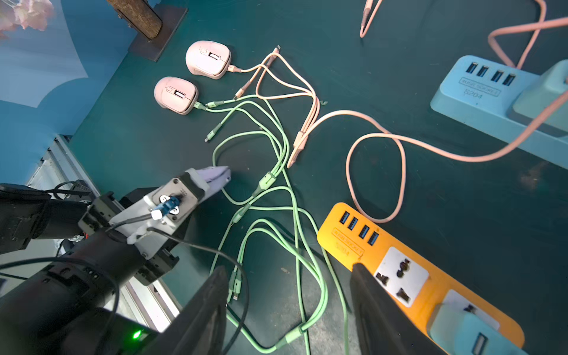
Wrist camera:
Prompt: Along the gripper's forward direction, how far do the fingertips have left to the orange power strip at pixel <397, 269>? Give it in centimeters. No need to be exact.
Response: 6

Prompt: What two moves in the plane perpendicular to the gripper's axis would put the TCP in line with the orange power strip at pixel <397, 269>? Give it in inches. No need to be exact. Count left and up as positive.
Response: -4, -3

